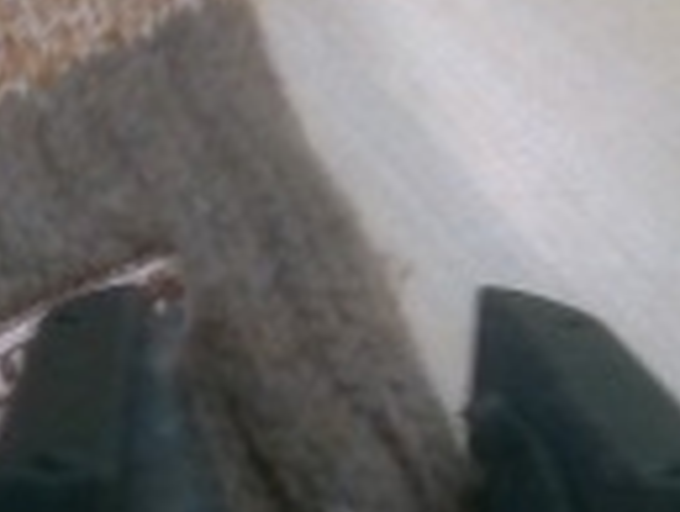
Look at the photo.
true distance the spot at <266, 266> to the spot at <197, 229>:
0.5 inches
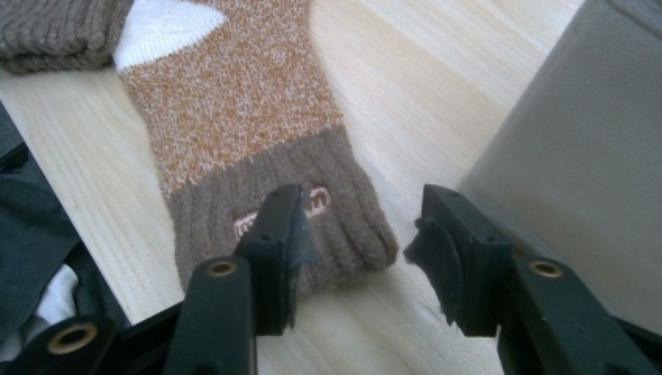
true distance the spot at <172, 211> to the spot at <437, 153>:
4.8 inches
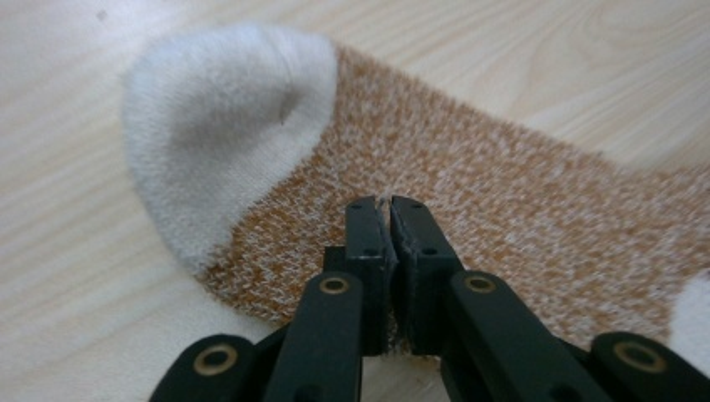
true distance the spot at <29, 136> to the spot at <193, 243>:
3.9 inches
